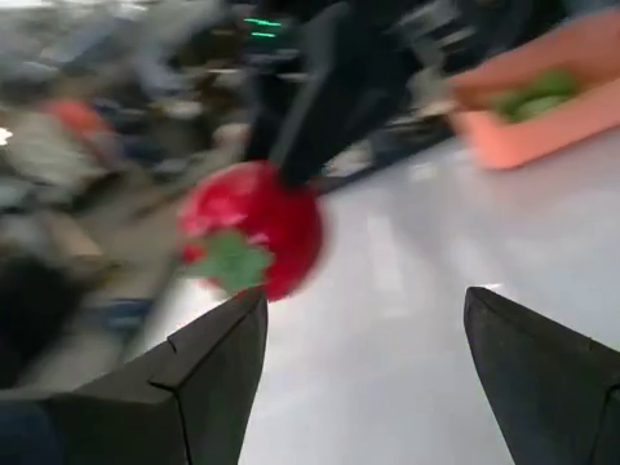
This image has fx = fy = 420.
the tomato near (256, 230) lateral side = left
